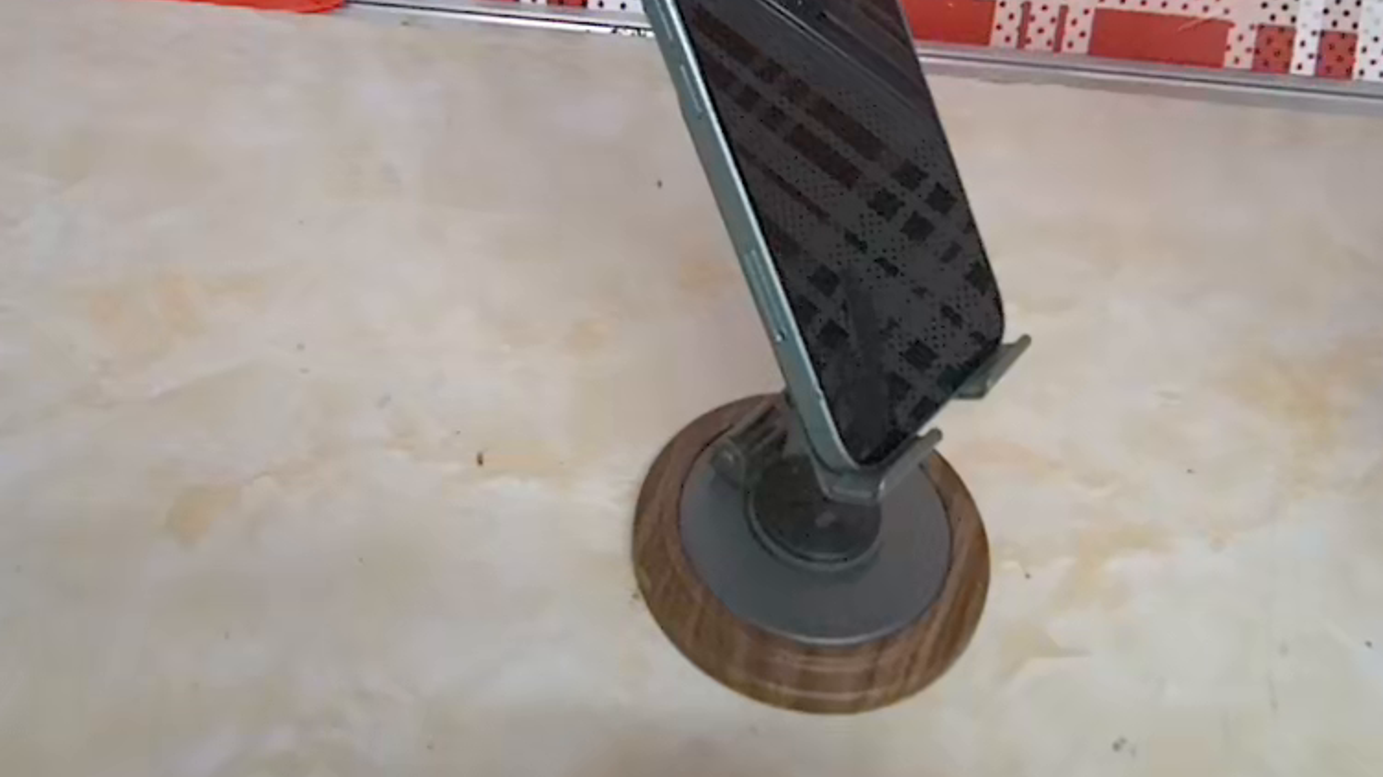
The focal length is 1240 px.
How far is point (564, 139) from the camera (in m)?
0.456
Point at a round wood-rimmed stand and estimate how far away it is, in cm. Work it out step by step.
Pixel: (816, 597)
Opposite edges: (636, 504), (977, 623)
Span in the image = sqrt((977 - 636)^2 + (623 - 504)^2) = 361 px
Actual span: about 9.2 cm
Distance = focal length * actual span / span in the image = 1240 * 9.2 / 361 = 31.6 cm
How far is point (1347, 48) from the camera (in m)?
0.596
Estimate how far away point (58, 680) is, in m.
0.279
